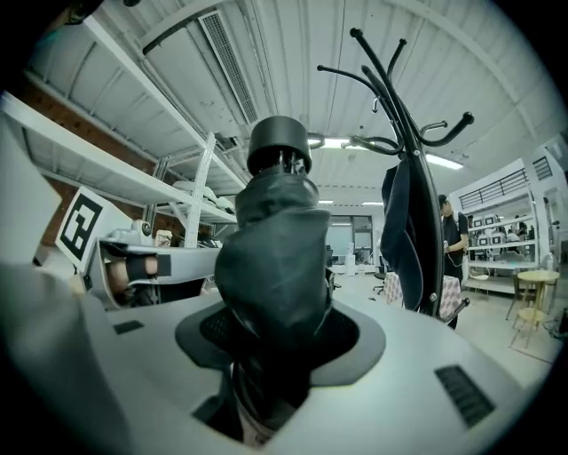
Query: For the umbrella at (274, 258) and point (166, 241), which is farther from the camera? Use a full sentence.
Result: Ranking the umbrella at (274, 258) and point (166, 241) by depth, the farther comes out as point (166, 241).
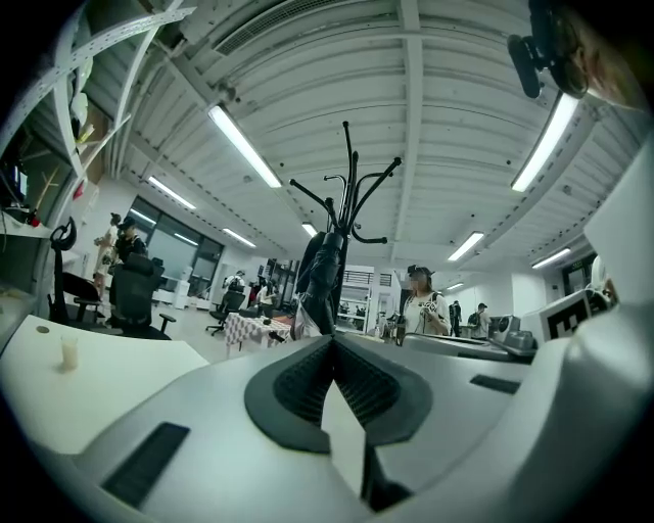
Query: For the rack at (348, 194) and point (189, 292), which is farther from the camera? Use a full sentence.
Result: Ranking the rack at (348, 194) and point (189, 292) by depth, the farther comes out as point (189, 292).
